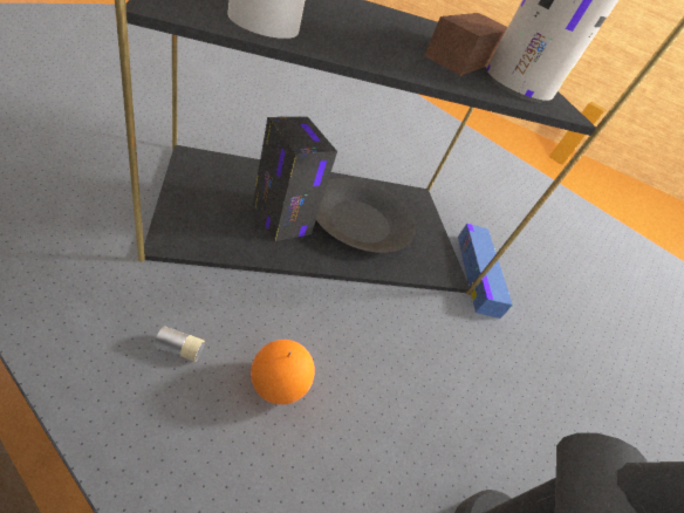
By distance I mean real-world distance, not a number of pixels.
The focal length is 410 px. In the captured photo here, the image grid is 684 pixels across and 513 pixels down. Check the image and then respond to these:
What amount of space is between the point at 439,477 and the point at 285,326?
261mm

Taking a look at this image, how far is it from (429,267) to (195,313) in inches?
15.40

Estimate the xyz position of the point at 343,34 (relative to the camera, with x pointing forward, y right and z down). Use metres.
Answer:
(0.470, 0.002, -0.255)

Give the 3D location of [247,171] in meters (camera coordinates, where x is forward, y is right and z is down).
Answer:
(0.750, -0.174, -0.156)

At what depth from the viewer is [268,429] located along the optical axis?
45.2 centimetres

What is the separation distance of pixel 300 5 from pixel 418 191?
52.6 cm

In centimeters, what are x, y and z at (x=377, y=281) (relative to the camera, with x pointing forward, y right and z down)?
(65.4, 5.7, 4.1)

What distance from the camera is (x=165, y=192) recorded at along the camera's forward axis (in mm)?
650

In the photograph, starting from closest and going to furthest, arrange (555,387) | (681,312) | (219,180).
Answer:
(555,387)
(219,180)
(681,312)

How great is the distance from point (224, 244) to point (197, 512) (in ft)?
1.145

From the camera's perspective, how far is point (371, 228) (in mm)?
731

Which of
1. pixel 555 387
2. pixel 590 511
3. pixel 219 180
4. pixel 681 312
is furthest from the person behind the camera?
pixel 681 312

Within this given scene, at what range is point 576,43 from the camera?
1.462ft

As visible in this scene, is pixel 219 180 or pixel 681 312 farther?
pixel 681 312

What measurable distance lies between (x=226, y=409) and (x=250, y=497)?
9.3cm

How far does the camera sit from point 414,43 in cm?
52.4

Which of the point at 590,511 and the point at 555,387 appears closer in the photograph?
the point at 590,511

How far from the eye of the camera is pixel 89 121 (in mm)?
736

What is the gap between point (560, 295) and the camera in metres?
0.776

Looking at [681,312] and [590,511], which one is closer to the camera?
[590,511]

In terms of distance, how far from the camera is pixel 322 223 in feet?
2.222

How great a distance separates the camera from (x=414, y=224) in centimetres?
74.1

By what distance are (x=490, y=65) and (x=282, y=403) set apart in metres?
0.471
